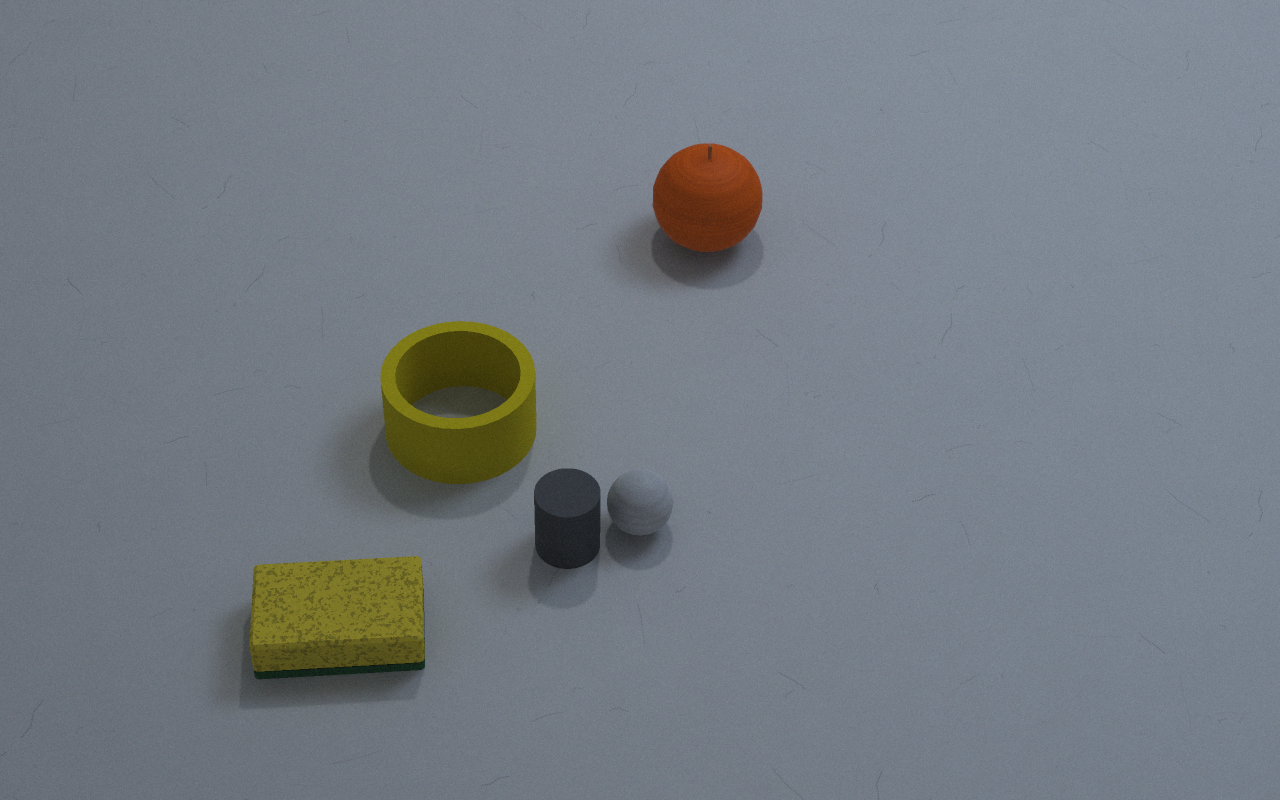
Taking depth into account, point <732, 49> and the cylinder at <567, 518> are 2 feet apart.
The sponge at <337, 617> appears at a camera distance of 4 feet.
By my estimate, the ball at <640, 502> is 4 feet from the camera.
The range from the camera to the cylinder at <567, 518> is 4 feet.
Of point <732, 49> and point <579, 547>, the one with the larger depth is point <732, 49>.
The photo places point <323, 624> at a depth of 4 feet.
